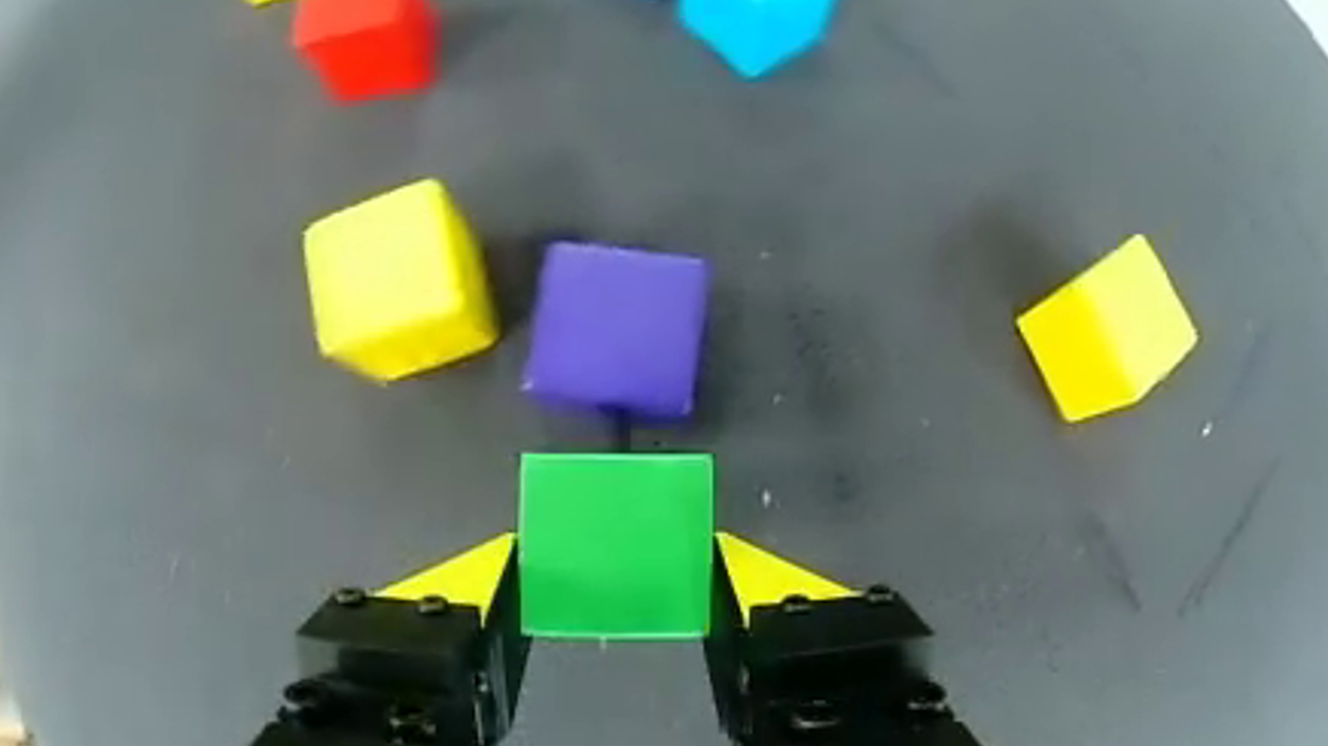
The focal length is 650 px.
Input: Looking at the picture, what's the actual width of the purple cube at (616, 324)?
Output: 0.030 m
Input: Quick one: depth of the table at (985, 577)?
Output: 0.127 m
Input: distance from camera to the green cube at (616, 534)?
Output: 0.094 m
Input: What's the depth of the purple cube at (616, 324) in this frame?
Output: 0.115 m
